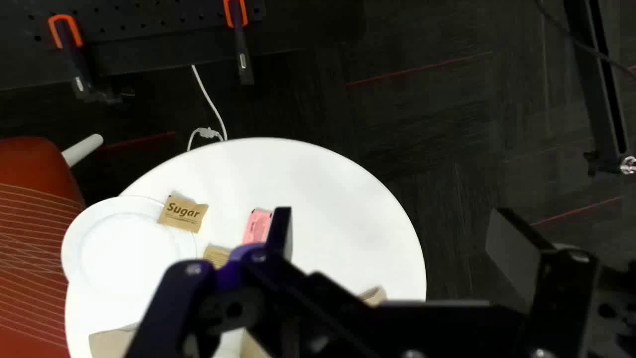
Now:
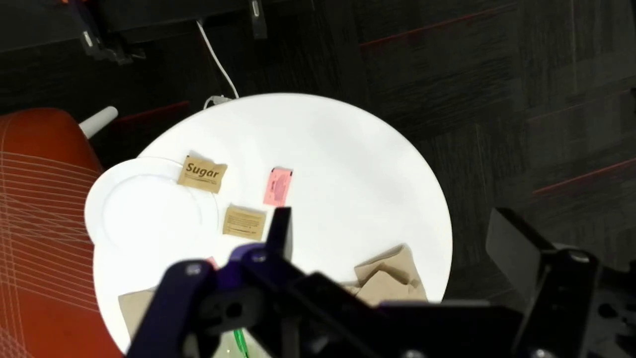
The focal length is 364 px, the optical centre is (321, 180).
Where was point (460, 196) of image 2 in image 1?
[440, 232]
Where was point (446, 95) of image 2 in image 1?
[427, 135]
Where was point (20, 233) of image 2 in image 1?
out of view
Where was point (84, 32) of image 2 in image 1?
[76, 77]
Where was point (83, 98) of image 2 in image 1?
[69, 125]
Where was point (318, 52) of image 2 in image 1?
[305, 90]
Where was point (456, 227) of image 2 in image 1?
[432, 265]
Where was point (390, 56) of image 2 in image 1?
[374, 97]
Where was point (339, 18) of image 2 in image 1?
[325, 59]
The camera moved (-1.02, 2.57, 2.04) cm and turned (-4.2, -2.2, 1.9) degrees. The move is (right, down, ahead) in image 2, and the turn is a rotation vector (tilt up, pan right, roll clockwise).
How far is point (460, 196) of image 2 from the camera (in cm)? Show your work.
In image 1: (440, 232)
Lens distortion: small
Without the rotation = (440, 232) rotated by (4.2, 2.2, -1.9) degrees = (456, 201)
Parallax in y = 201 - 196 = 5 px, too small to triangulate
Depth by eye ≈ 151.0 cm
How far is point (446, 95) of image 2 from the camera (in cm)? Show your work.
In image 1: (427, 135)
Lens distortion: small
Without the rotation = (427, 135) rotated by (4.2, 2.2, -1.9) degrees = (442, 103)
Parallax in y = 103 - 95 = 8 px, too small to triangulate
Depth by eye ≈ 137.3 cm
